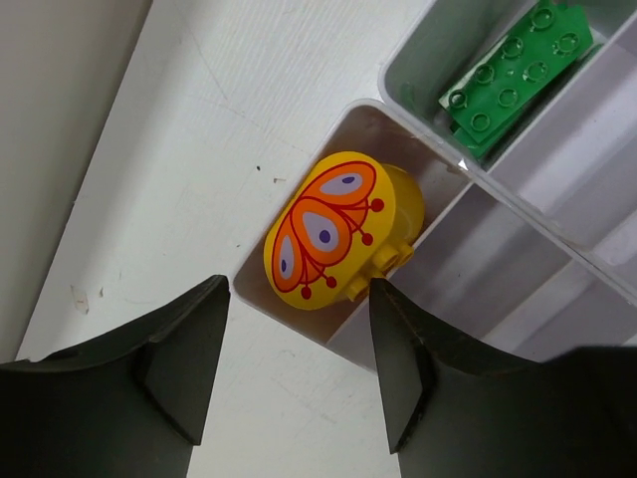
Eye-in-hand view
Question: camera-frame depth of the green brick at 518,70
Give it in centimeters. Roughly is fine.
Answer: 19 cm

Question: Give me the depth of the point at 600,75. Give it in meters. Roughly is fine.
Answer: 0.21 m

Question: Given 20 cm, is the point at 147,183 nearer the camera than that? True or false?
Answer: False

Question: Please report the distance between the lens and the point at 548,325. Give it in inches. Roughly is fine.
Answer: 9 in

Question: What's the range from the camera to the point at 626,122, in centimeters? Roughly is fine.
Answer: 21 cm

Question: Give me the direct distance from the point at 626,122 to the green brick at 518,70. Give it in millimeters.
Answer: 75 mm

